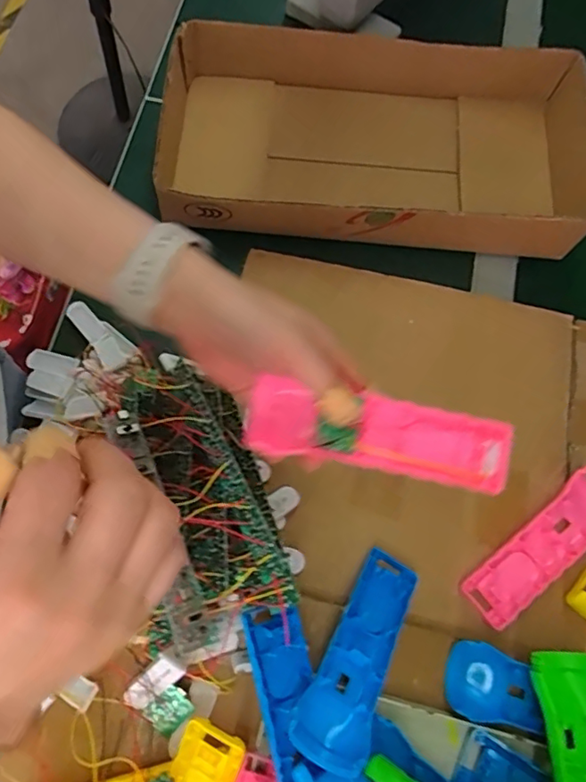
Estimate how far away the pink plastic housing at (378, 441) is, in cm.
33.7
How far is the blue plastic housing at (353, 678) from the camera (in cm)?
40.3
